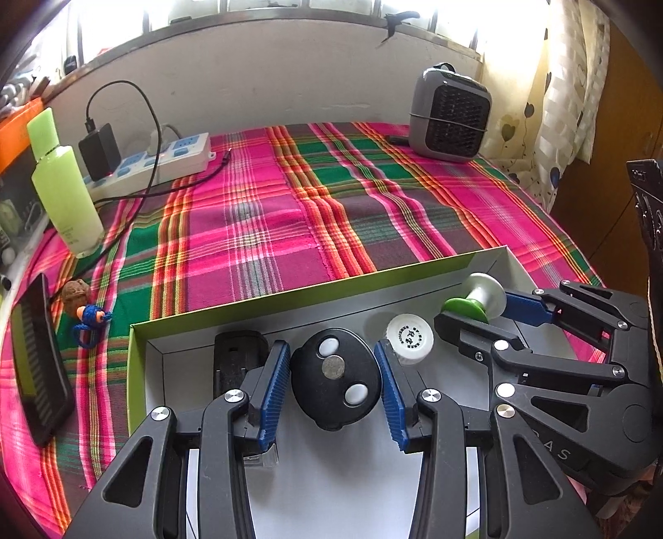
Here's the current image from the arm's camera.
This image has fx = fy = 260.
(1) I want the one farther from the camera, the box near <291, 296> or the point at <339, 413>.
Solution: the box near <291, 296>
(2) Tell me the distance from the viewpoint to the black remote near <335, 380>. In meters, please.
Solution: ~0.100m
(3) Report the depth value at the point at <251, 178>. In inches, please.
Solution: ~9.4in
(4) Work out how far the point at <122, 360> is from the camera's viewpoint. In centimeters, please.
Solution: ~11.4cm
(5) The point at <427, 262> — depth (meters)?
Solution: ~0.133m
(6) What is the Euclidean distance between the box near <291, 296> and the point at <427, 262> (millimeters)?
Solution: ~75mm
